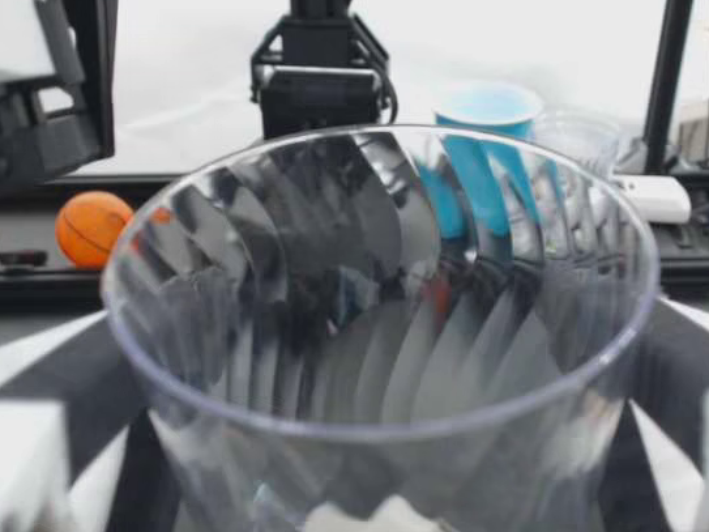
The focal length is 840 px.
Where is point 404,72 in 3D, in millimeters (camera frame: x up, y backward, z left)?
(207, -887, -53)

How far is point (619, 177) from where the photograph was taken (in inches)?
30.27

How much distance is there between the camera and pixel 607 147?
0.665 m

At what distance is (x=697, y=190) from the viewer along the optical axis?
2.551 ft

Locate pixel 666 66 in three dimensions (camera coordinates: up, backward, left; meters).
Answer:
(0.181, -0.735, -0.281)

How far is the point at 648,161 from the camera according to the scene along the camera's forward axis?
2.540 ft

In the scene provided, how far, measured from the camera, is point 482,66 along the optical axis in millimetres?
846

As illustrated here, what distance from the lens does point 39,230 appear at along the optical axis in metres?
0.739

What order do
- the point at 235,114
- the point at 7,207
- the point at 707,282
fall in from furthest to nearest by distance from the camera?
the point at 235,114, the point at 7,207, the point at 707,282

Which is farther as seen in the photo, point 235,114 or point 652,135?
point 235,114

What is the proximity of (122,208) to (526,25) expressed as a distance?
1.395 feet

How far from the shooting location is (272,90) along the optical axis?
57.2 cm

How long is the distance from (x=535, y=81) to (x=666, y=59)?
0.139 metres

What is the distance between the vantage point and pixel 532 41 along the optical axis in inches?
32.06

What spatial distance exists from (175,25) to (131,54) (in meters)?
0.055

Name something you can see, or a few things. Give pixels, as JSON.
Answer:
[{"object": "glass", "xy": [381, 330]}]

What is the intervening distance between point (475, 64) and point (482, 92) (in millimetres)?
151

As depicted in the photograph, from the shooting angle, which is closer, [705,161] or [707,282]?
[707,282]
